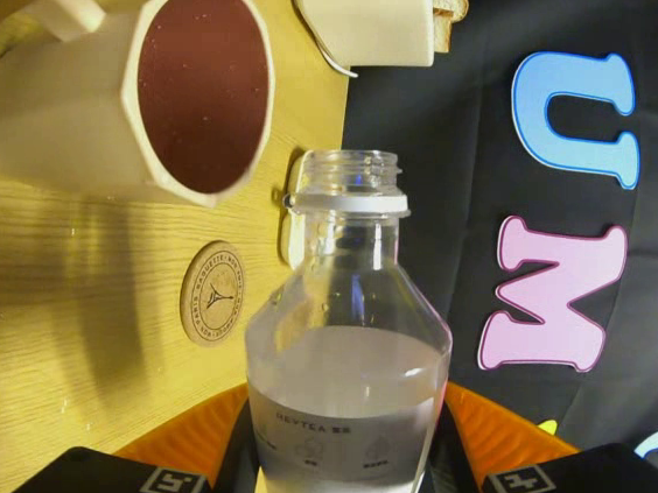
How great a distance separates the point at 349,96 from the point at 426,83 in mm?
159

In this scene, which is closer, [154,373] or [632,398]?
[154,373]

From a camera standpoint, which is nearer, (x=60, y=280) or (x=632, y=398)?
(x=60, y=280)

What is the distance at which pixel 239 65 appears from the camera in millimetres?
103

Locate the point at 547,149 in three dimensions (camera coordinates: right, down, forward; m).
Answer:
(0.426, -0.213, 0.638)

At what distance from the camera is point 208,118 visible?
0.348ft

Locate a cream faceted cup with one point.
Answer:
(144, 96)

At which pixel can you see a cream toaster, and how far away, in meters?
[372, 5], 0.338 meters

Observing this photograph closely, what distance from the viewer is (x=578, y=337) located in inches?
25.68

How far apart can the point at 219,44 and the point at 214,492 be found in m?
0.14

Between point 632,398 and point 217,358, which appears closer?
point 217,358

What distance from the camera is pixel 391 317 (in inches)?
3.98

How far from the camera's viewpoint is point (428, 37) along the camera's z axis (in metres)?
0.40

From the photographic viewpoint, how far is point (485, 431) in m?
0.10

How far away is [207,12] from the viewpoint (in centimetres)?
8.3

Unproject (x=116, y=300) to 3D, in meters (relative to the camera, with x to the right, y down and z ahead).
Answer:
(-0.119, 0.036, 0.189)

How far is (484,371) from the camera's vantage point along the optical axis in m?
0.70

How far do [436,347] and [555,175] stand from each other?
0.70 m

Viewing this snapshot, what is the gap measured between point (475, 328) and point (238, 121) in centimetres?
71.1

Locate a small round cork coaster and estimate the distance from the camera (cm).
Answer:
(214, 291), 27.5 cm
